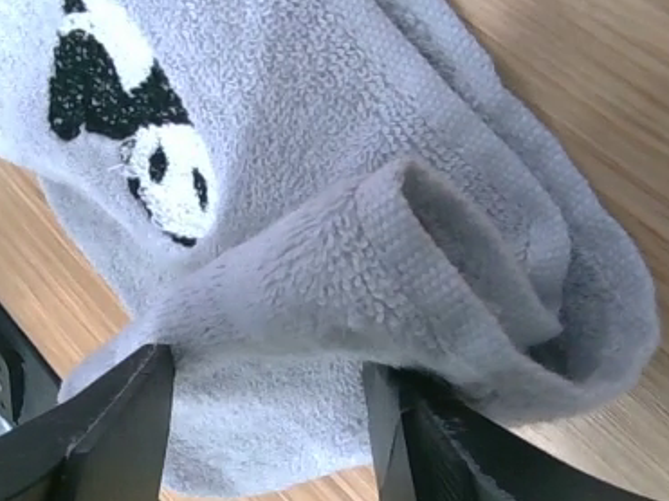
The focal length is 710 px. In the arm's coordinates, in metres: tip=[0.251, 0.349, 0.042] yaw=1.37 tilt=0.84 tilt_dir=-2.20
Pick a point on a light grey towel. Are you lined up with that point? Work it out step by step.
Light grey towel: pixel (260, 119)
Spot straight below the gripper: (267, 358)
Gap right in the picture ≈ -0.017 m
Gap up in the picture ≈ 0.044 m
Picture right, in the arm's axes = (cos(yaw), sin(yaw)) = (cos(1.37), sin(1.37)) = (0.199, 0.980)
Picture up, in the arm's axes = (-sin(yaw), cos(yaw)) = (-0.980, 0.199)
Move = gap right · picture right + gap up · picture up = -0.017 · (0.199, 0.980) + 0.044 · (-0.980, 0.199) = (-0.047, -0.008) m
New position = tip + move = (0.251, 0.349) + (-0.047, -0.008) = (0.204, 0.341) m
Distance to move = √((-0.047)² + (-0.008)²) = 0.048 m
Lined up (within 0.02 m)? 0.048 ≥ 0.02, so no
